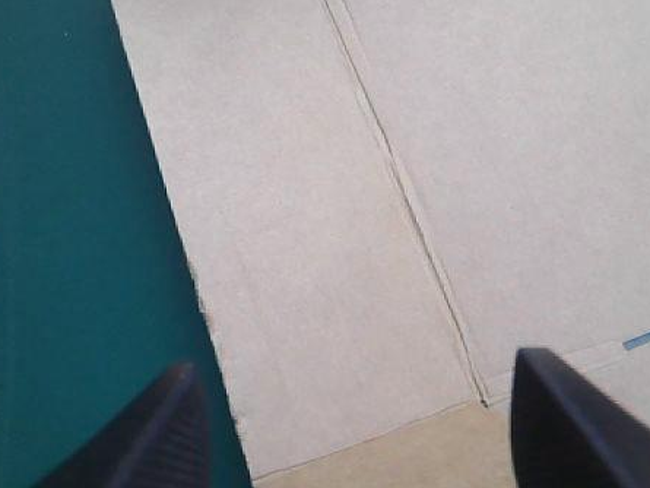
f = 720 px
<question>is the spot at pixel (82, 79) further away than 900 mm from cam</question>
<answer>nope</answer>
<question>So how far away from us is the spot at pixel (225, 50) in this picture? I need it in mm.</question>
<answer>About 356 mm from the camera.</answer>
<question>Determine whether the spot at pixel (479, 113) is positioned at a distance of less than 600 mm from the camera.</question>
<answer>yep</answer>
